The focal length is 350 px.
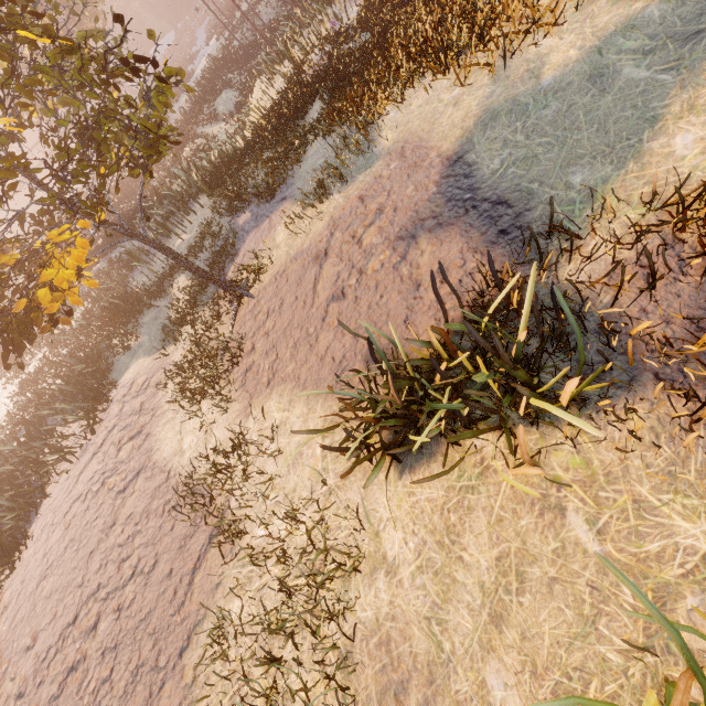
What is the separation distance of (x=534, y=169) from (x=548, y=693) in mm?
5227

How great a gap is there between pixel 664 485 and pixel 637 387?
0.77 metres

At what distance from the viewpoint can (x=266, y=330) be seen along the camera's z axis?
724cm

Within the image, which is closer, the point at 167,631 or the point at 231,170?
the point at 167,631

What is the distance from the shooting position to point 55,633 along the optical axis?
18.9 ft

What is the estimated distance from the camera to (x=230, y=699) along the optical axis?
3943mm

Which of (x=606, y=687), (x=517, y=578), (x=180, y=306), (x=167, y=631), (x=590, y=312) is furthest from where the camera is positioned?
(x=180, y=306)

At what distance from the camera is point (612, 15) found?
4.56 m

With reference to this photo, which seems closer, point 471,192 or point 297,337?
point 471,192

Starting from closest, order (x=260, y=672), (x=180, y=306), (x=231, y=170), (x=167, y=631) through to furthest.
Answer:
(x=260, y=672), (x=167, y=631), (x=180, y=306), (x=231, y=170)

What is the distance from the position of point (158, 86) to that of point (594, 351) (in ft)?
23.9

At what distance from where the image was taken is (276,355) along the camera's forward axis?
6648 mm

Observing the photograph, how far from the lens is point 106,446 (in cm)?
840

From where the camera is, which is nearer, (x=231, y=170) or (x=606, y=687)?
(x=606, y=687)

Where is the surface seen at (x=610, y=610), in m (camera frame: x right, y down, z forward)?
(1.86, 1.86, 2.55)

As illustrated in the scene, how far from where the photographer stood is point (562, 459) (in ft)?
10.2

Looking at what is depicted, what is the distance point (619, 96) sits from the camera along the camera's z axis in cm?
407

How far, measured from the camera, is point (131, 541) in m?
6.25

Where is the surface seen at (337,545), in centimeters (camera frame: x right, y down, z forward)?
(-18, 217, 398)

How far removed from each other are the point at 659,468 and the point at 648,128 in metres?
3.49

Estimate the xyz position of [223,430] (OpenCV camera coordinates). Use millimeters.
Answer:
(-2438, 1463, 6641)

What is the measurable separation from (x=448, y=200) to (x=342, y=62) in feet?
33.1

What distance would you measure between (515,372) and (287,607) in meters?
3.68
